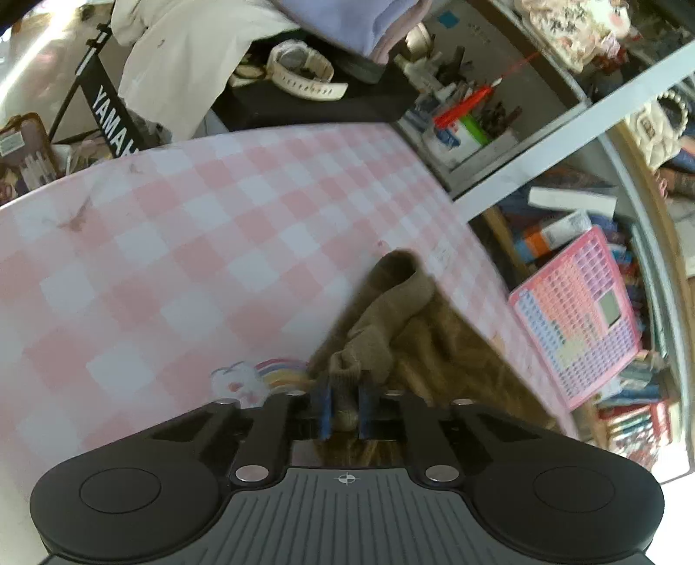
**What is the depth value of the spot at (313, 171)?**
Around 0.288 metres

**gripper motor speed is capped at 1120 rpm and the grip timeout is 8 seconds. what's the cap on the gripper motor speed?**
1120 rpm

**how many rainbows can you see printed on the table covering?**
there's one rainbow.

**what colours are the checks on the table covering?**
pink and white

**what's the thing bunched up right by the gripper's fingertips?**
it's a crumpled piece of brown cloth.

